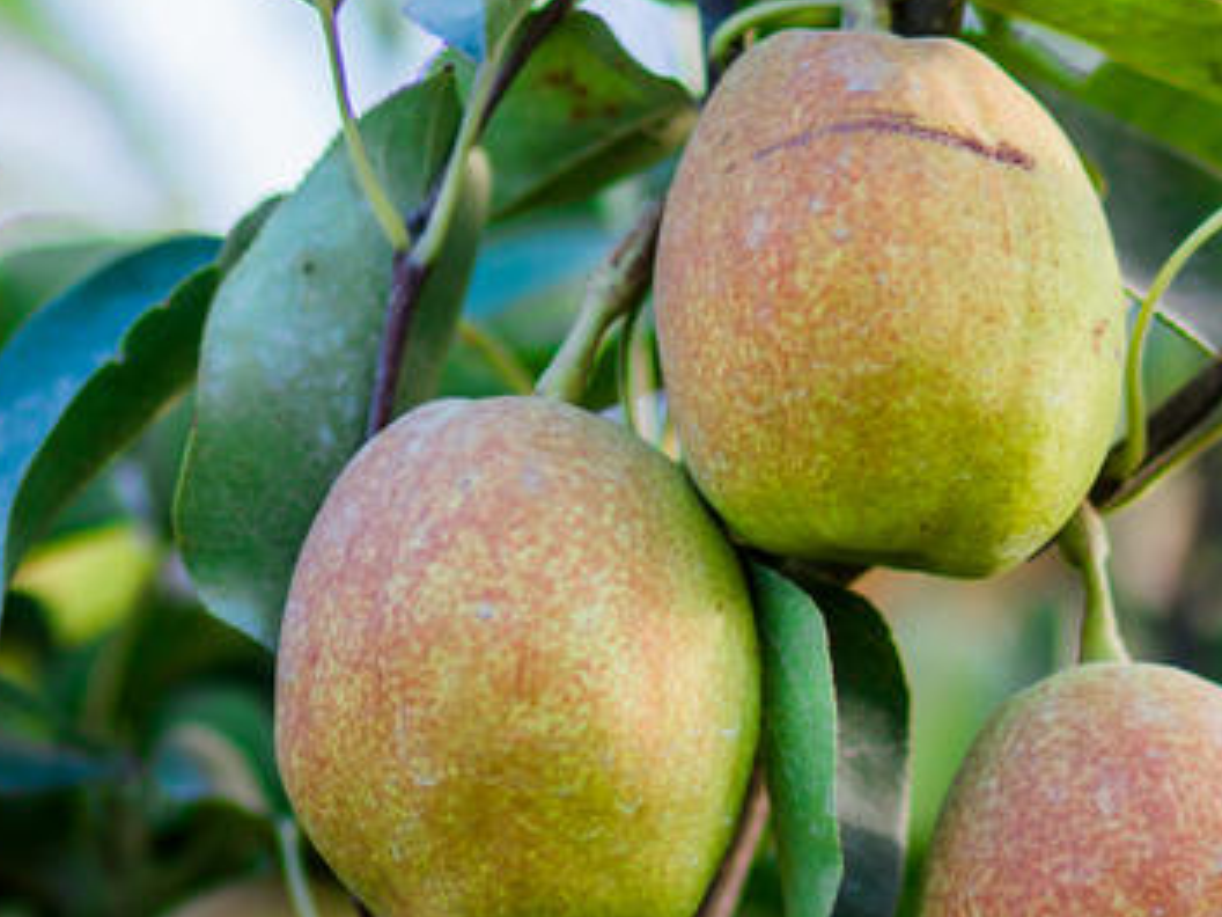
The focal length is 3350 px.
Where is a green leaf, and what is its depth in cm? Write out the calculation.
Location: (307, 356)
Endpoints: (210, 606), (446, 71)
Size in the image = sqrt((446 - 210)^2 + (606 - 71)^2) = 585 px
Real size ≈ 8.6 cm
Depth = focal length * real size / size in the image = 3350 * 8.6 / 585 = 49.2 cm
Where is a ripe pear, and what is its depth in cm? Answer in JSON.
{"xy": [515, 692], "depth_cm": 42.6}
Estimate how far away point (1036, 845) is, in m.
0.447
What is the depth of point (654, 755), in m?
0.433
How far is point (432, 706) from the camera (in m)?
0.427
